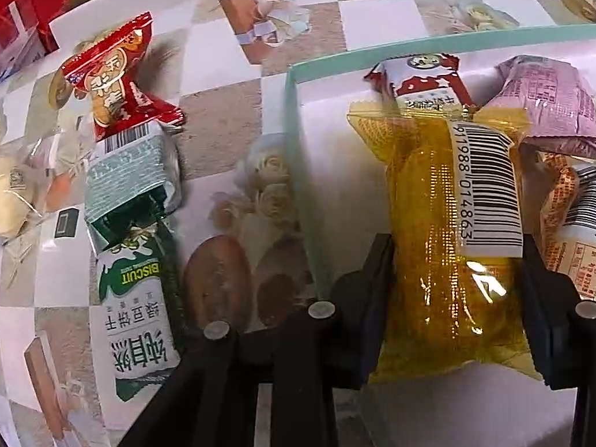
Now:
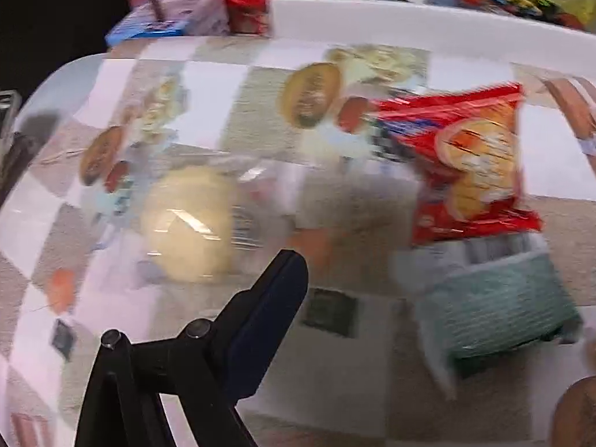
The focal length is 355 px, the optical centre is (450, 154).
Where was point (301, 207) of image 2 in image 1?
[57, 161]
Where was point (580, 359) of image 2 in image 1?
[212, 221]
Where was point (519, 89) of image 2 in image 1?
[145, 17]
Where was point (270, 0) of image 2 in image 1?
[50, 24]
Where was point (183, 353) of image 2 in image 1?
on the gripper
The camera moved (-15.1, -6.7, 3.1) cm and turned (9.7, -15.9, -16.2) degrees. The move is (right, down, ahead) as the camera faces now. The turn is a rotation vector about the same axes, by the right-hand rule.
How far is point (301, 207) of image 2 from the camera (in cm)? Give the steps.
In image 1: (57, 161)
Lens distortion: too large to triangulate
Depth ≈ 17.4 cm
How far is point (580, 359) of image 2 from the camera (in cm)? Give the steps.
In image 1: (212, 221)
Lens distortion: too large to triangulate
Depth ≈ 14.0 cm
